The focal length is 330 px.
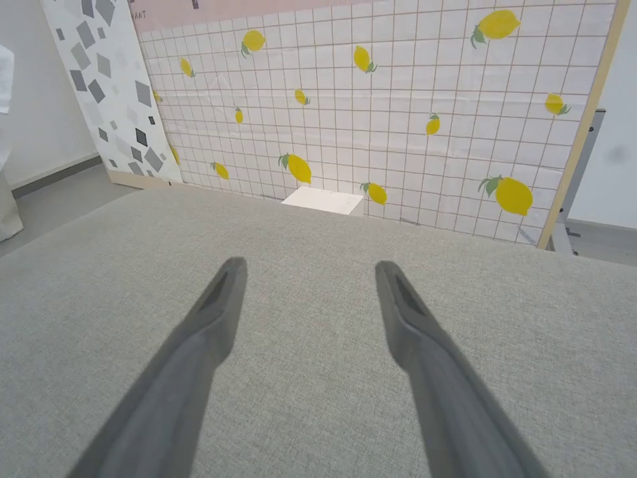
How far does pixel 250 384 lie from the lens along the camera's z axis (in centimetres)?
21.4

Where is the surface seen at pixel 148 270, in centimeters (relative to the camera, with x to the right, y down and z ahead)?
(-17.8, 3.3, 32.9)

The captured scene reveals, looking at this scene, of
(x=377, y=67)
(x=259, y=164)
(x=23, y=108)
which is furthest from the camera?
(x=23, y=108)

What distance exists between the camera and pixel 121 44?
3.231 ft

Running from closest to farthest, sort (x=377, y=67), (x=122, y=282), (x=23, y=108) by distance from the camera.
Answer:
1. (x=122, y=282)
2. (x=377, y=67)
3. (x=23, y=108)

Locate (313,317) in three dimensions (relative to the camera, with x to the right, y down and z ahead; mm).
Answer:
(-4, 62, 260)

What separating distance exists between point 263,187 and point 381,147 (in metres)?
0.41

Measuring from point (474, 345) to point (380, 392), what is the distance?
3.04 inches

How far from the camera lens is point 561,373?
0.688 feet

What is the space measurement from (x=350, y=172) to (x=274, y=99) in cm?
28.1

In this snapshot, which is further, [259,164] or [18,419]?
[259,164]

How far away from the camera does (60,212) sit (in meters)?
1.25

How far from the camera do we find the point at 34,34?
1.32 meters

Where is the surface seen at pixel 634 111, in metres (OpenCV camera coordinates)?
(0.644, -0.260, 0.672)

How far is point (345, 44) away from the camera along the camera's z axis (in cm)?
71.8

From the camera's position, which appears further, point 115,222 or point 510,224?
point 510,224

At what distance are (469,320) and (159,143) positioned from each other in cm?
122.4

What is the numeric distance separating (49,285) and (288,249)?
0.851ft

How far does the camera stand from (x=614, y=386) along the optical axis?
0.666 ft

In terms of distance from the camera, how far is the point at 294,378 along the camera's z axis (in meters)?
0.21

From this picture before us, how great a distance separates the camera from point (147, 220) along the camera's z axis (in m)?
0.43

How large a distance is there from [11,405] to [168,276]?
0.15m
